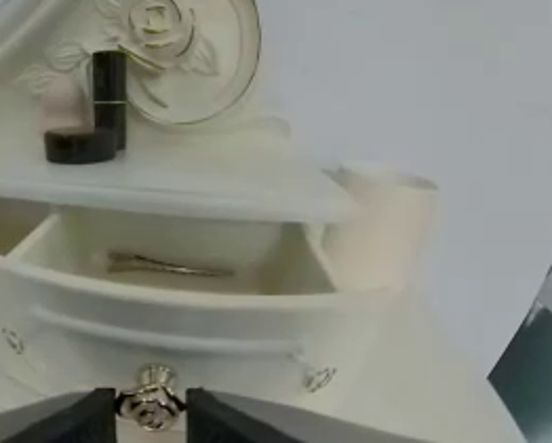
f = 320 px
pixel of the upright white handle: can't see any upright white handle
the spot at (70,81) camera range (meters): 0.195
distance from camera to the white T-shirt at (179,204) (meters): no white T-shirt in this image
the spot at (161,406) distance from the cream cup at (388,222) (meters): 0.187
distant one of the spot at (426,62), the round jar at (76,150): spot at (426,62)
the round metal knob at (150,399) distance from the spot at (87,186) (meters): 0.105
